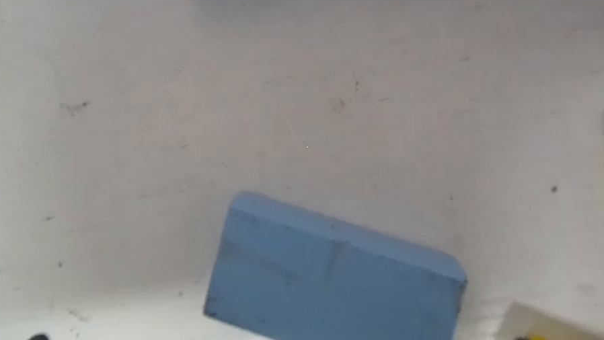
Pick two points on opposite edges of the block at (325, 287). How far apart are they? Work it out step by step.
True size ≈ 6.0 cm
Edge pixels: (218, 254), (454, 327)
Apparent size = sqrt((454 - 218)^2 + (327 - 254)^2) = 247 px
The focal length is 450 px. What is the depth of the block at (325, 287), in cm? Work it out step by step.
Depth = focal length * true size / apparent size = 450 * 6.0 / 247 = 10.9 cm
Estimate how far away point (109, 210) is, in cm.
13.4
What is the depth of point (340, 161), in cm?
12.6
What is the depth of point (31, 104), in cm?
13.6
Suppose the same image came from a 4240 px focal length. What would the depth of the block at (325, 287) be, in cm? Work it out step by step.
Depth = focal length * true size / apparent size = 4240 * 6.0 / 247 = 103.0 cm
